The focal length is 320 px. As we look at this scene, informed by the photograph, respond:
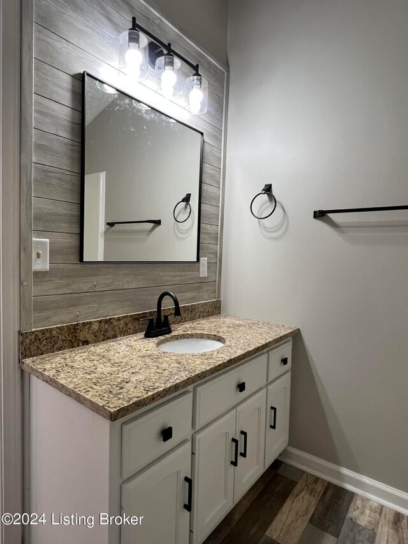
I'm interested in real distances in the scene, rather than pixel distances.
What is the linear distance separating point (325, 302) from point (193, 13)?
1.77 meters

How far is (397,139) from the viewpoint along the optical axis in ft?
5.00

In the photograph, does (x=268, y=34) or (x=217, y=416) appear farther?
(x=268, y=34)

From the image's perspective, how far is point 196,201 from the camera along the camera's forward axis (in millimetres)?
1911

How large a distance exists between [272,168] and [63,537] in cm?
191

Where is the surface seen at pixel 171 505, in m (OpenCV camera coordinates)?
(-0.11, 0.77, 1.06)

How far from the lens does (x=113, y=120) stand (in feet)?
4.70

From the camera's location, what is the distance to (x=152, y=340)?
148 centimetres

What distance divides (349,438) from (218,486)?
0.82 metres

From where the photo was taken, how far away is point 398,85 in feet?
4.99

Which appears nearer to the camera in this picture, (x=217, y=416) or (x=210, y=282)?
(x=217, y=416)

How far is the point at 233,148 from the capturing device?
2.06 m

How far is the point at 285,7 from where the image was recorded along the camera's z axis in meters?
1.84

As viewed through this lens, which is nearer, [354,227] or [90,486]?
[90,486]

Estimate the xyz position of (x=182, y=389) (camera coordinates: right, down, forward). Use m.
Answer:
(-0.07, 0.40, 1.09)

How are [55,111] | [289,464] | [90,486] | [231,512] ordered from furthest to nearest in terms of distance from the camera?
[289,464] > [231,512] > [55,111] > [90,486]

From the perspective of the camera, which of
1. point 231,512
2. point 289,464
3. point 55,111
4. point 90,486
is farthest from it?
point 289,464

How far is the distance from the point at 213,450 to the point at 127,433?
48 centimetres

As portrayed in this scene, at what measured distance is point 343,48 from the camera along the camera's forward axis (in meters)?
1.66

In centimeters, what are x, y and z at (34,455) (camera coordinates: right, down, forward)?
(-61, 66, 117)

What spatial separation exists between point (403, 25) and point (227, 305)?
1685 millimetres

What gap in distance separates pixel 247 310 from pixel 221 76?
1.48 m

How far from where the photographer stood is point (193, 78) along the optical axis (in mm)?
1684
